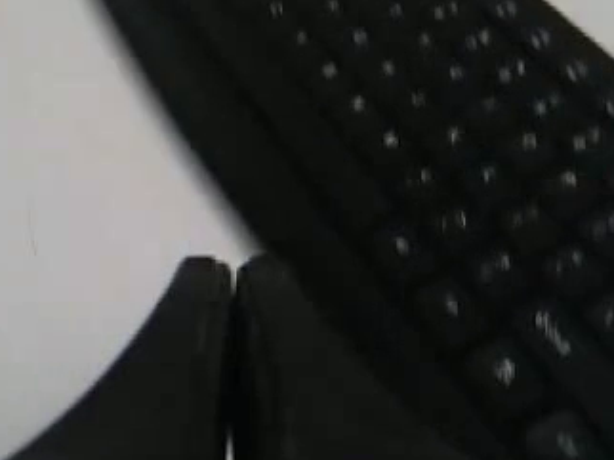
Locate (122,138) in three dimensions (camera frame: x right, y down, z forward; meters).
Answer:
(-0.066, -0.032, 0.332)

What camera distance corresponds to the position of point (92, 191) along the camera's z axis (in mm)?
317

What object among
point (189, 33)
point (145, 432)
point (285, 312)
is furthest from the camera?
point (189, 33)

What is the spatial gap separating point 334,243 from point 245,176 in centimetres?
4.0

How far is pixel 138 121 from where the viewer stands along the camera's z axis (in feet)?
1.106

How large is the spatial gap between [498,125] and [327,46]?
6.7cm

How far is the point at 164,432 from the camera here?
2.98 inches

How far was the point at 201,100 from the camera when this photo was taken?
0.328m

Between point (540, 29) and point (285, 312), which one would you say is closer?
point (285, 312)

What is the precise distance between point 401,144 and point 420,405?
0.089 metres

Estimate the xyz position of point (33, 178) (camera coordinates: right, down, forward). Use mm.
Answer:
(-95, -17, 319)

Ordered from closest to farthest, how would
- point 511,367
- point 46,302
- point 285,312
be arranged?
point 285,312 → point 511,367 → point 46,302

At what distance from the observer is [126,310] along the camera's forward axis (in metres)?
0.293

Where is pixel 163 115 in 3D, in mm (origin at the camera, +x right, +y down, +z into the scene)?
(-53, -42, 339)

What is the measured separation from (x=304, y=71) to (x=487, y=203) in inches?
3.14

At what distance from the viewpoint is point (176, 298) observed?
102 millimetres

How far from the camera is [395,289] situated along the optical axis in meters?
0.284

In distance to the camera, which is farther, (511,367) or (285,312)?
(511,367)

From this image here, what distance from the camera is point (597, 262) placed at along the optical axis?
29.2 cm

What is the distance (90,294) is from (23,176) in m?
0.055

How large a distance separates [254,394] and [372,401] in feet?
0.041

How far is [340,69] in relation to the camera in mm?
333

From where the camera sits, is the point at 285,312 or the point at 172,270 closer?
the point at 285,312
